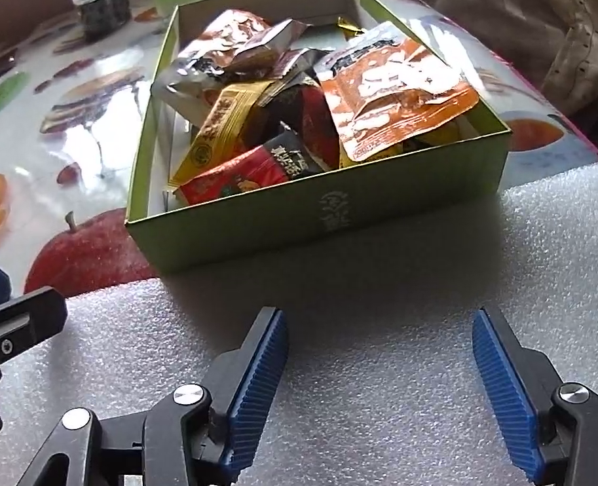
- Does the point at (x=256, y=150) or the point at (x=408, y=319) sit farther from the camera?
1) the point at (x=256, y=150) 2) the point at (x=408, y=319)
- 1) the point at (x=256, y=150)
- Does the point at (x=453, y=85) or the point at (x=503, y=342) sit farther from the camera?
1) the point at (x=453, y=85) 2) the point at (x=503, y=342)
- 1) the point at (x=453, y=85)
- Does the point at (x=101, y=76) or the point at (x=187, y=245) sit farther from the camera?
1) the point at (x=101, y=76) 2) the point at (x=187, y=245)
- 1) the point at (x=101, y=76)
- How far away from the viewer does the point at (x=538, y=233) sit?
1) 557 millimetres 2) 274 millimetres 3) 135 millimetres
- 3) 135 millimetres
- what is distance between the point at (x=503, y=342) and the point at (x=453, y=85)
1) 56 millimetres 2) 102 millimetres 3) 31 millimetres
- 2) 102 millimetres
